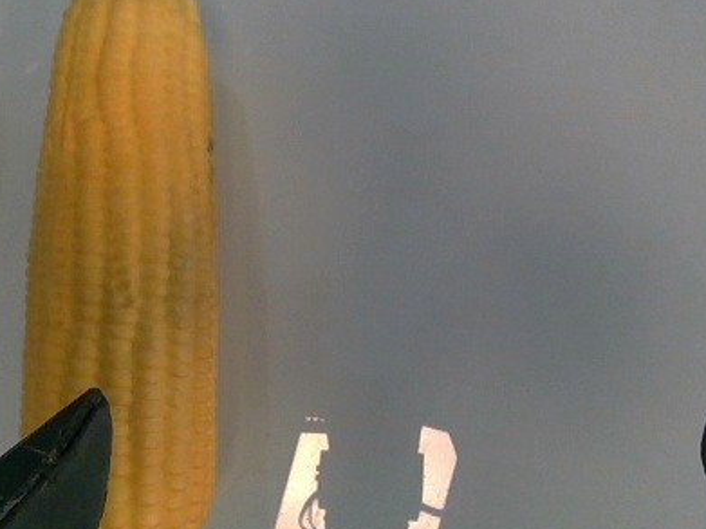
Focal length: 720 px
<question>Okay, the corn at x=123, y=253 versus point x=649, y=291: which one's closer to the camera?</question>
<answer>the corn at x=123, y=253</answer>
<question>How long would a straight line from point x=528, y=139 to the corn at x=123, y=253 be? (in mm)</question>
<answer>131 mm</answer>
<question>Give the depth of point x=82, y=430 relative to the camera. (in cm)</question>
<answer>9 cm</answer>
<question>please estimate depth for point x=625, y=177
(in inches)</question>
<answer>9 in</answer>
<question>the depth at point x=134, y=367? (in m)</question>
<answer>0.18 m</answer>
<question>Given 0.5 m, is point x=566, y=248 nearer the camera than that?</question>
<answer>yes</answer>
